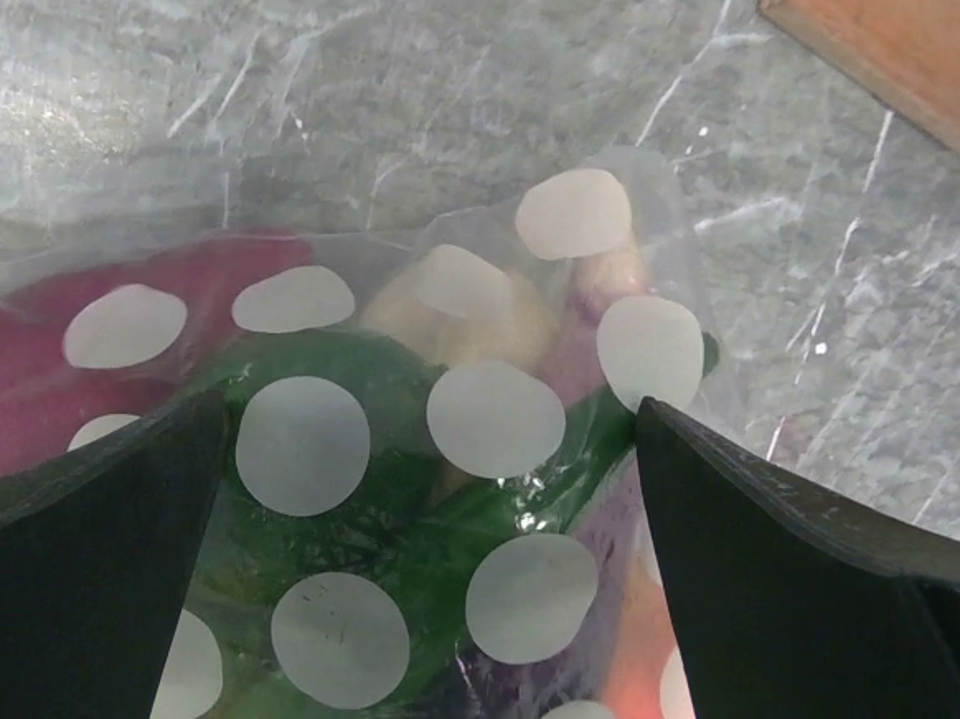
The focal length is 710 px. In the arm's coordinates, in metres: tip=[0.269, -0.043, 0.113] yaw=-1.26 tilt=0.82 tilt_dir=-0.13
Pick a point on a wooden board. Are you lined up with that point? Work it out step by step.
Wooden board: pixel (934, 9)
Spot straight below the gripper: (429, 411)
Gap right in the image ~ 0.268 m
Gap up in the image ~ 0.131 m
Image right, in the arm's axes = (cos(yaw), sin(yaw)) = (cos(-1.26), sin(-1.26)) = (0.306, -0.952)
Image up, in the arm's axes = (-sin(yaw), cos(yaw)) = (0.952, 0.306)
Move = gap right * image right + gap up * image up = 0.268 * (0.306, -0.952) + 0.131 * (0.952, 0.306) = (0.207, -0.215) m
Goal = tip + move = (0.269, -0.043) + (0.207, -0.215) = (0.476, -0.258) m
Length of the move = sqrt(0.207**2 + (-0.215)**2) = 0.298 m
Lined up (within 0.02 m)? 0.298 >= 0.02, so no
